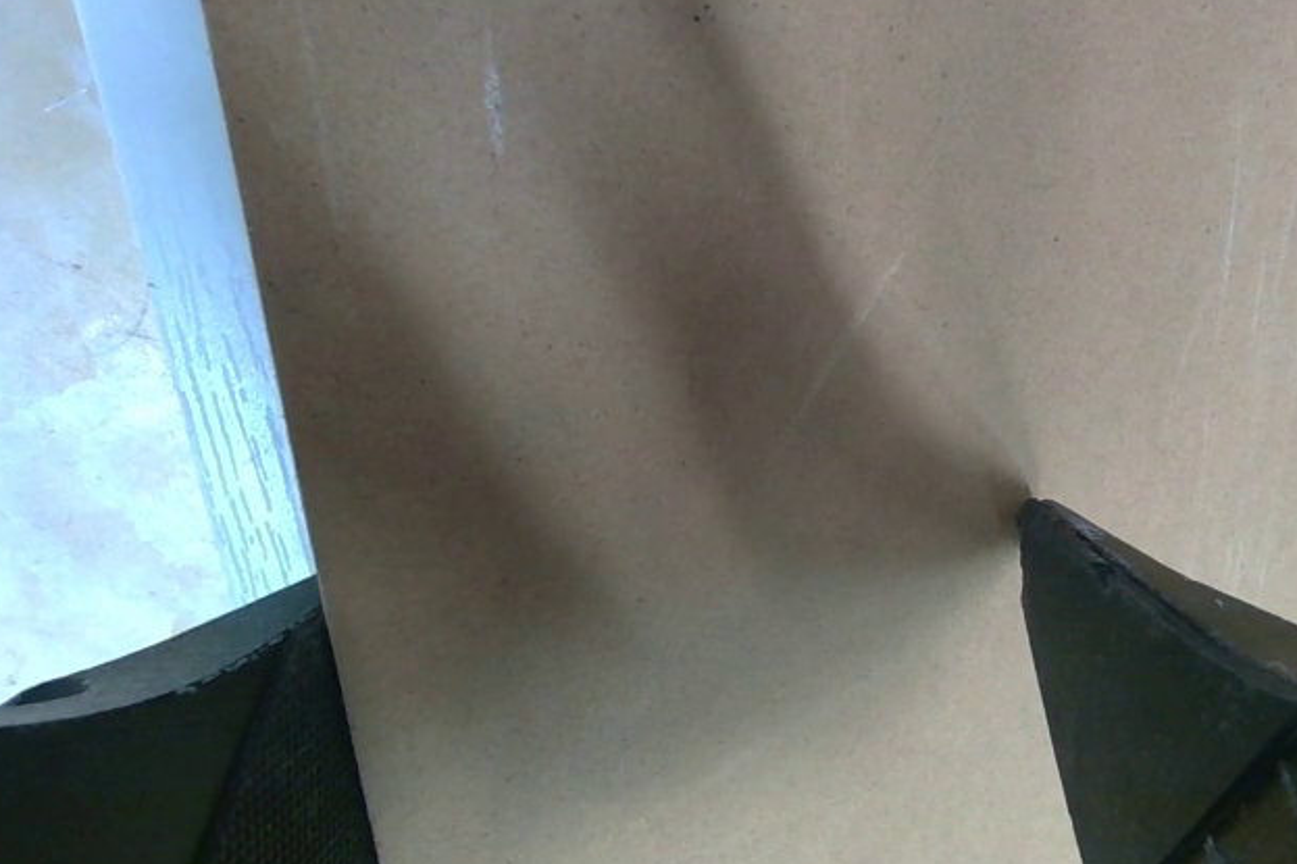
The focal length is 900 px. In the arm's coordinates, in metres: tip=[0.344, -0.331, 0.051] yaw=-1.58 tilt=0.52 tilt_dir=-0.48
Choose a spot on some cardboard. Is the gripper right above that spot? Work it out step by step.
Cardboard: at (804, 225)
Spot straight below the gripper: (749, 524)
Error right in the image ~ 0.003 m
Error up in the image ~ 0.053 m
Image right, in the arm's axes = (cos(yaw), sin(yaw)) = (cos(-1.58), sin(-1.58)) = (-0.009, -1.000)
Image up, in the arm's axes = (-sin(yaw), cos(yaw)) = (1.000, -0.009)
Move = error right * image right + error up * image up = 0.003 * (-0.009, -1.000) + 0.053 * (1.000, -0.009) = (0.053, -0.003) m
Target = tip + move = (0.344, -0.331) + (0.053, -0.003) = (0.397, -0.334) m
Distance to move = sqrt(0.053**2 + (-0.003)**2) = 0.053 m
Lined up (within 0.02 m)? 0.053 >= 0.02, so no
